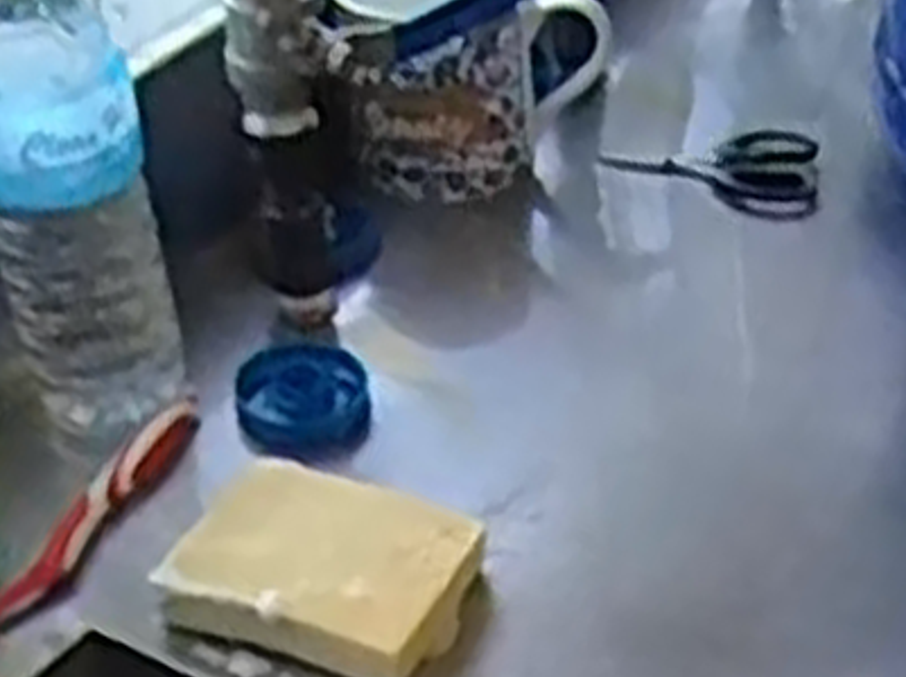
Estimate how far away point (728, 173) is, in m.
0.902
